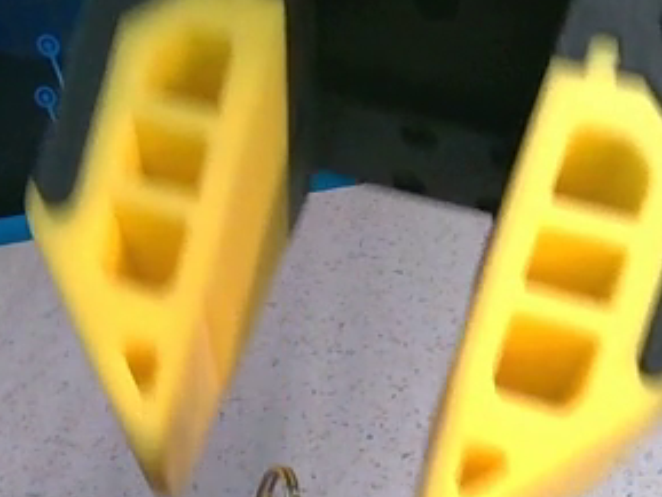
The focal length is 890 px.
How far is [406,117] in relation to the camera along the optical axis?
0.156 meters

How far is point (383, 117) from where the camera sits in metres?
0.157

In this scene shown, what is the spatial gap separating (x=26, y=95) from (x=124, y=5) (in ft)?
2.133

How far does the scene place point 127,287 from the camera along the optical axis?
4.28 inches

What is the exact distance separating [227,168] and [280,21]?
2.2 cm

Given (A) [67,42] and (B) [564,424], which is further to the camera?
(A) [67,42]

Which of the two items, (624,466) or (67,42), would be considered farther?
(67,42)

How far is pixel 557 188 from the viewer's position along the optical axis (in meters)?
0.114

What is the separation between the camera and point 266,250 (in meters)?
0.141

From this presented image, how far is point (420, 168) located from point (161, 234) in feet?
0.216

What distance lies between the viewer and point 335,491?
1.314 ft

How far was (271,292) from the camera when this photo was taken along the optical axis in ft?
1.839

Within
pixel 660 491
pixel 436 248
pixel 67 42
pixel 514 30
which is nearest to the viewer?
pixel 514 30

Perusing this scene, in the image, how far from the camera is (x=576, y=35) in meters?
0.111

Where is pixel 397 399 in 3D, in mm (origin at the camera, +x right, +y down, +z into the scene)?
(33, 76, 446)

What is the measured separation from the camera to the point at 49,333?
0.575 metres

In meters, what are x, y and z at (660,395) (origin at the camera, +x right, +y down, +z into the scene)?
(0.037, 0.017, 0.101)

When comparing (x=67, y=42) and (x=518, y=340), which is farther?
(x=67, y=42)

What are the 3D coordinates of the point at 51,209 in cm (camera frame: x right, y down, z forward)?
(-3.5, -0.5, 11.0)

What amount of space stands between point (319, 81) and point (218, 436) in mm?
324

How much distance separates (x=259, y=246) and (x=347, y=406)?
0.327 m

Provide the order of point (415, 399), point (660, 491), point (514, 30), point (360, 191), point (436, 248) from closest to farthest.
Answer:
1. point (514, 30)
2. point (660, 491)
3. point (415, 399)
4. point (436, 248)
5. point (360, 191)

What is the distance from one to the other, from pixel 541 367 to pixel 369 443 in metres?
0.324
